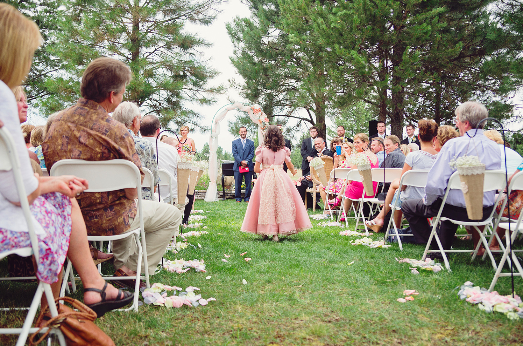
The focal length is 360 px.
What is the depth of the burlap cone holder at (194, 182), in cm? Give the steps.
Endpoints: (198, 169), (189, 194)
Physical span ≈ 32.7 cm
Span in the image = √((198 - 189)² + (194 - 169)²) = 27 px
Depth = focal length · physical span / span in the image = 360 · 32.7 / 27 = 436.0 cm
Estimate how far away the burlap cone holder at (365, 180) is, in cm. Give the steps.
Endpoints: (365, 165), (371, 196)
Physical span ≈ 38.2 cm
Span in the image = √((371 - 365)² + (196 - 165)²) = 32 px
Depth = focal length · physical span / span in the image = 360 · 38.2 / 32 = 429.8 cm
